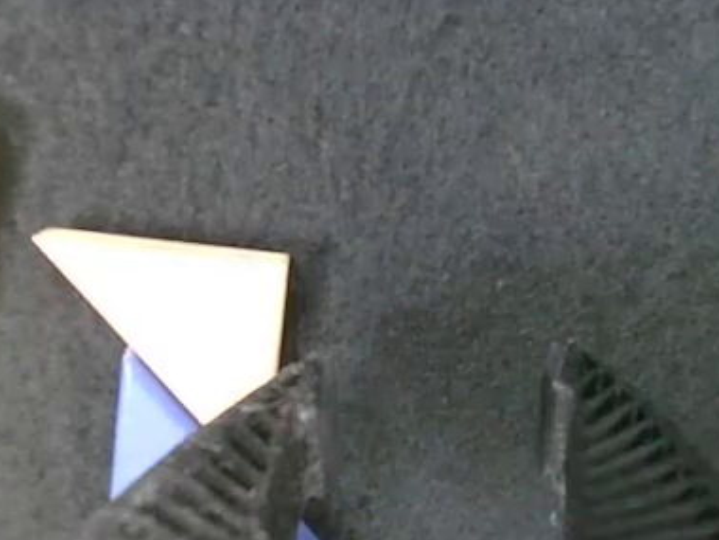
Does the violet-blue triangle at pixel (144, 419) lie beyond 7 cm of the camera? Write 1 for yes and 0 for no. 1
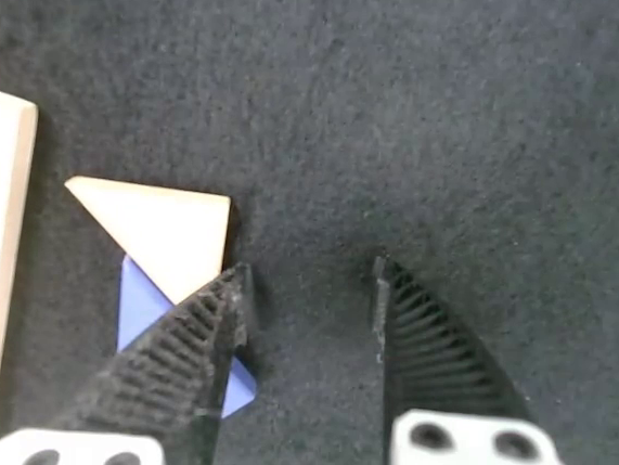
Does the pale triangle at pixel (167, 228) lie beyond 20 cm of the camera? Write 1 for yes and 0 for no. 0
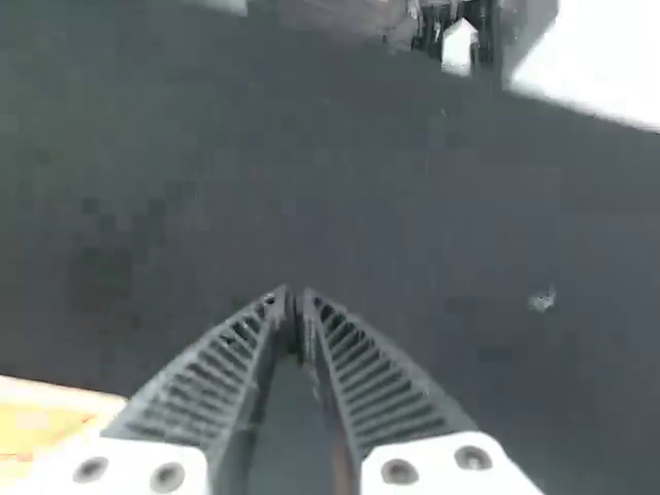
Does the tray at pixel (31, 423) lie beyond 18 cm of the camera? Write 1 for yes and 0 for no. 1
